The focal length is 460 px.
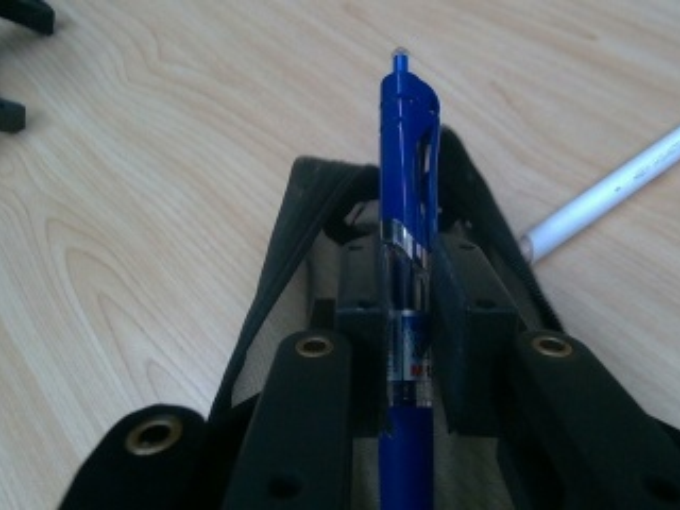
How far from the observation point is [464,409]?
7.6 centimetres

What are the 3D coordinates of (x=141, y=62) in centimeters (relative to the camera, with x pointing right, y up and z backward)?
(-13.4, 13.0, -31.7)

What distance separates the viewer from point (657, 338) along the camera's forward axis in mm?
176

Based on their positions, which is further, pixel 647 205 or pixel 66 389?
pixel 66 389

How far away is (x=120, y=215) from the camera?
26.3cm

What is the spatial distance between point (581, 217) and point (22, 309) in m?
0.280

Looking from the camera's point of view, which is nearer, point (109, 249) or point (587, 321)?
point (587, 321)

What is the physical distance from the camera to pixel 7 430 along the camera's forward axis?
22.1cm

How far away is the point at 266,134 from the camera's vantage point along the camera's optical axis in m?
0.265

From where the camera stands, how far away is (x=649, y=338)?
0.580ft

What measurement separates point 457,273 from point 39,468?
21.9cm

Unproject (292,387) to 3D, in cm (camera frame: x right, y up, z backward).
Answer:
(-0.7, -1.8, -6.4)

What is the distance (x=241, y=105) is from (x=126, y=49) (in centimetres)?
11.4

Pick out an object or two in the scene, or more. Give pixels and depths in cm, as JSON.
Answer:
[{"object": "blue click pen", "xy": [406, 137], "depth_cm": 10.8}, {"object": "black pencil pouch", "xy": [285, 228], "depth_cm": 15.6}]

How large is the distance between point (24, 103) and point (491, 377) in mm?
369

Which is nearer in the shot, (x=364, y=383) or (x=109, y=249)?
(x=364, y=383)

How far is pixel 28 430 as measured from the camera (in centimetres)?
21.8

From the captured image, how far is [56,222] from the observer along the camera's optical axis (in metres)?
0.271
